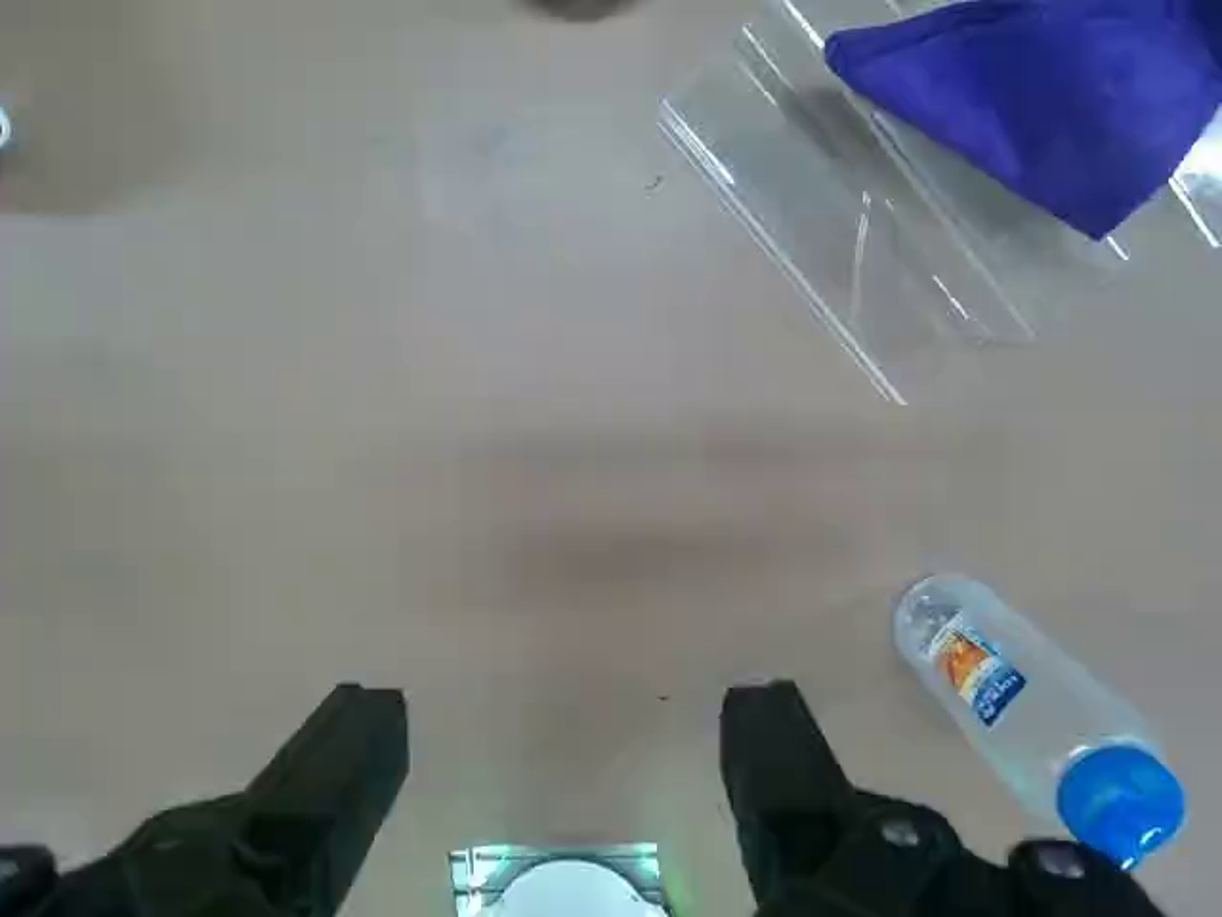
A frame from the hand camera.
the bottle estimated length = 245 millimetres
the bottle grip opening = 87 millimetres
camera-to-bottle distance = 459 millimetres
